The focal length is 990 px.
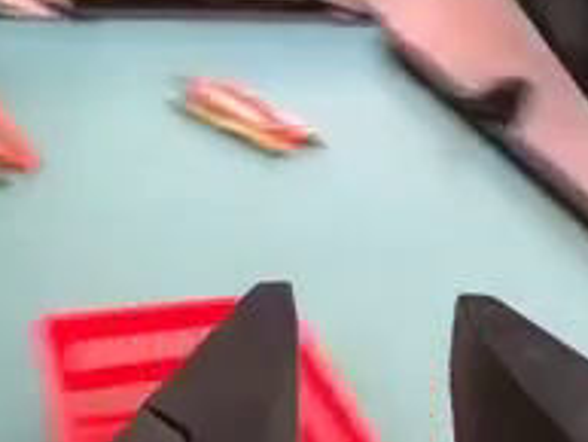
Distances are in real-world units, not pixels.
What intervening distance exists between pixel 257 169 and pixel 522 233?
0.619 ft

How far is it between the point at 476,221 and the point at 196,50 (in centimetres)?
27.1

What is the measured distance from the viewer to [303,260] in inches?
23.13

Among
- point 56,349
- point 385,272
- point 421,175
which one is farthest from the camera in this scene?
point 421,175

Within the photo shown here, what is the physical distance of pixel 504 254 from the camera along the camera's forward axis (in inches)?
25.72

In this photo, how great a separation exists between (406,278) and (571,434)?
0.528m

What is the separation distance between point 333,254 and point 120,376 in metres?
0.203

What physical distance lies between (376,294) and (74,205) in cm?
18.4

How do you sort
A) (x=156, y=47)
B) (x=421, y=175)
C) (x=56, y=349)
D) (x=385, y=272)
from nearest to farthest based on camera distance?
1. (x=56, y=349)
2. (x=385, y=272)
3. (x=421, y=175)
4. (x=156, y=47)

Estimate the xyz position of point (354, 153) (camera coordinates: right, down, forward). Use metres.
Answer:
(0.045, -0.050, 0.718)

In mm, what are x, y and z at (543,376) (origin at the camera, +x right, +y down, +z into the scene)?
(21, 13, 82)

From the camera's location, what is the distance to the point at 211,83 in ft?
2.449

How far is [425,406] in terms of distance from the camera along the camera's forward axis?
50.7 cm

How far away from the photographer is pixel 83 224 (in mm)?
564

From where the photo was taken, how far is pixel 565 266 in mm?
661

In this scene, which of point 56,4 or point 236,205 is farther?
point 56,4

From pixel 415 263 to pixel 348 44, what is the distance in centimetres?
33.0

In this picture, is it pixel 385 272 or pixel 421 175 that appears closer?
pixel 385 272

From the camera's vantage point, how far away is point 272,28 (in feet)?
2.855

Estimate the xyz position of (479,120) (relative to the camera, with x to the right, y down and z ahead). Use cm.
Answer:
(15.1, -8.2, 79.7)

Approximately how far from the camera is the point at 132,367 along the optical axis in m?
0.433

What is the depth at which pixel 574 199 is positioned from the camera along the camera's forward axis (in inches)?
28.45
